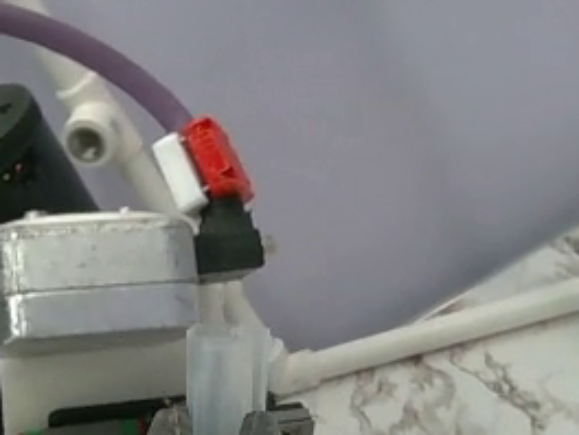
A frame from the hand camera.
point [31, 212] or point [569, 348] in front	Point [31, 212]
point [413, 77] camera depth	72.6 cm
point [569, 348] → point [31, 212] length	49.9 cm
